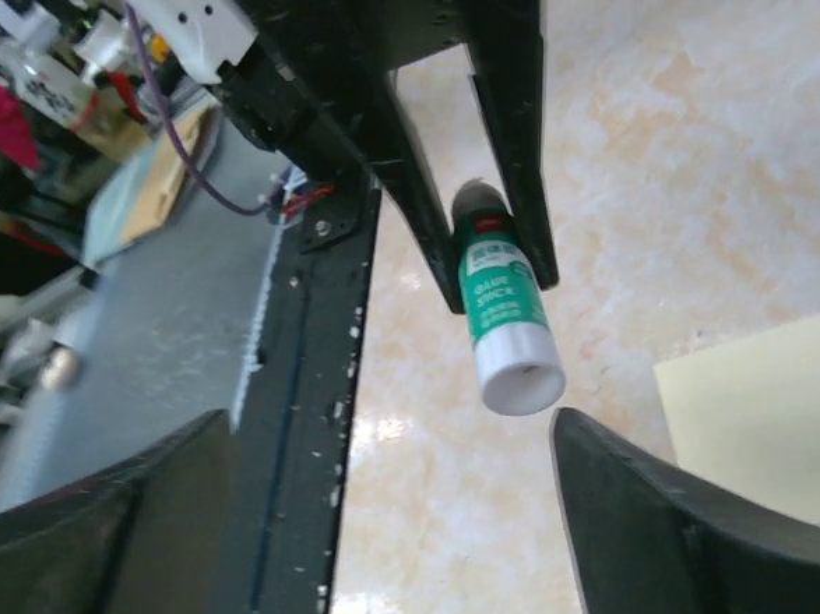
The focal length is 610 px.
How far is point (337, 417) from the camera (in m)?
0.429
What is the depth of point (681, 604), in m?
0.083
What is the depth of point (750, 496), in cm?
25.3
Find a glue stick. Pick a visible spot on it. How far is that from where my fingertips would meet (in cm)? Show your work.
Where the fingertips would meet: pixel (393, 422), depth ≈ 14.9 cm
Glue stick: pixel (518, 363), depth ≈ 13.0 cm
Ahead = object depth - fingertip depth = 13.0 - 14.9 = -1.9 cm
Right of the fingertips ≈ 2.7 cm
Down from the fingertips ≈ -1.5 cm
Total distance = √(ahead² + right² + down²) = √((-1.9)² + 2.7² + (-1.5)²) = 3.6 cm
